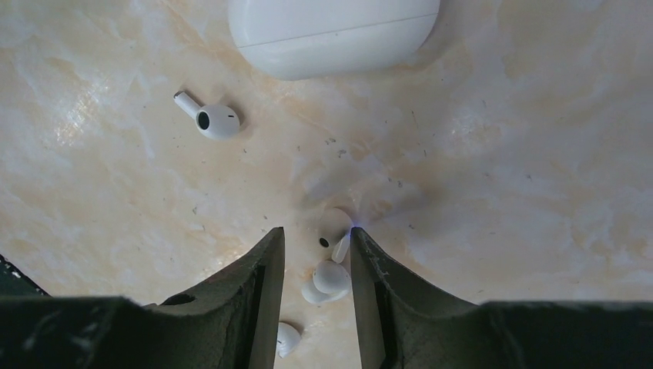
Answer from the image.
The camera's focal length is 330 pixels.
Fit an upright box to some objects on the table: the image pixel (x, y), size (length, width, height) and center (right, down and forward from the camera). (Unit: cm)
white wireless earbud: [214, 121]; [3.1, 1.1, 1.7]; [-5.1, -3.0, 13.9] cm

